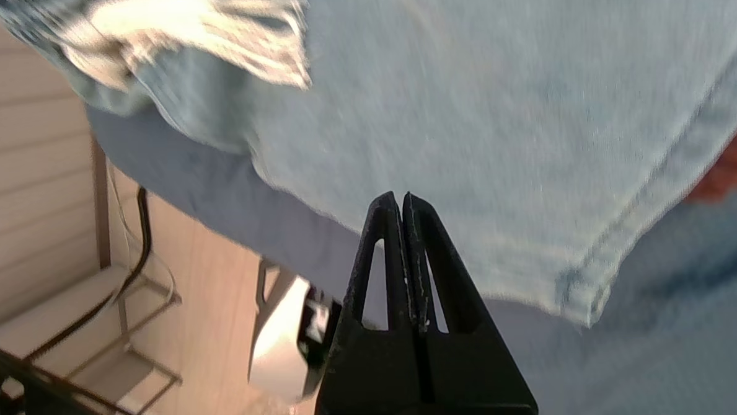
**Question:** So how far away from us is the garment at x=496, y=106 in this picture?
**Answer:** 19.9 centimeters

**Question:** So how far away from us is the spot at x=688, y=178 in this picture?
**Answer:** 17.7 centimeters

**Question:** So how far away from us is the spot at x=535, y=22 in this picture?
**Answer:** 17.8 centimeters

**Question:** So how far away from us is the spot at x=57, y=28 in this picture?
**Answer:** 25.3 centimeters

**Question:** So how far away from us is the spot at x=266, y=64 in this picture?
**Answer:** 21.5 centimeters

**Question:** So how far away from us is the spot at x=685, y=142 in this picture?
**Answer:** 17.1 centimeters

